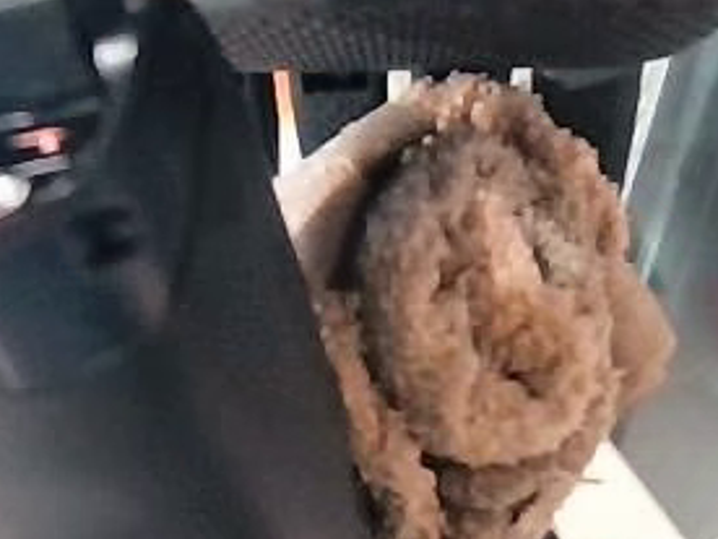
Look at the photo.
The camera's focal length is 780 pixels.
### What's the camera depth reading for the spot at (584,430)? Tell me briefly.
It's roughly 9.7 centimeters from the lens.

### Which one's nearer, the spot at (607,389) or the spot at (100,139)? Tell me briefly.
The spot at (100,139), I think.

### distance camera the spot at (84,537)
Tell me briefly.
Looks like 7.5 centimeters.

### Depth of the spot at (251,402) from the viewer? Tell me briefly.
Approximately 7.5 centimeters.

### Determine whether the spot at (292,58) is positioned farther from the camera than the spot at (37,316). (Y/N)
Y

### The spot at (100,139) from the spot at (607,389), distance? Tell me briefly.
Around 6.7 centimeters, point to point.

